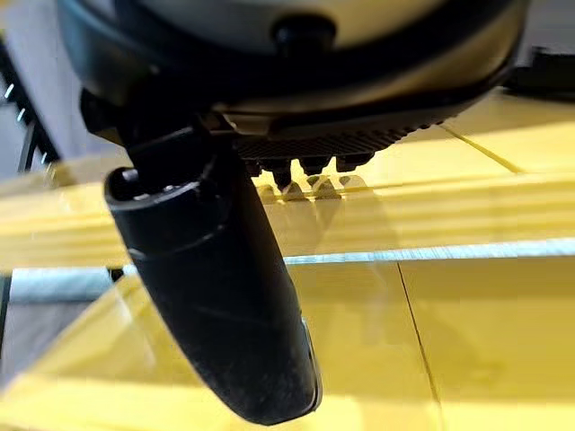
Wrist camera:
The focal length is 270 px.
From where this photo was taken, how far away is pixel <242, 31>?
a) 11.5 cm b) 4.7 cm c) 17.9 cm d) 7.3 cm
b
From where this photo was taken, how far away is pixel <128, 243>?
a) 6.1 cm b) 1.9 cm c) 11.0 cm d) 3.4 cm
a
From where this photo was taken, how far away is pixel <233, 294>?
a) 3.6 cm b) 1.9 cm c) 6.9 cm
c
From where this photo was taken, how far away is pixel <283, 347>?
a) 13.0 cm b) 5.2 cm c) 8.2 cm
c
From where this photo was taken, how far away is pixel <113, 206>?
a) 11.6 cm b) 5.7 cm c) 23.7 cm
b
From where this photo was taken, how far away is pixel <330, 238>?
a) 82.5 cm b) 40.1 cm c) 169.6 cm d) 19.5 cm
d
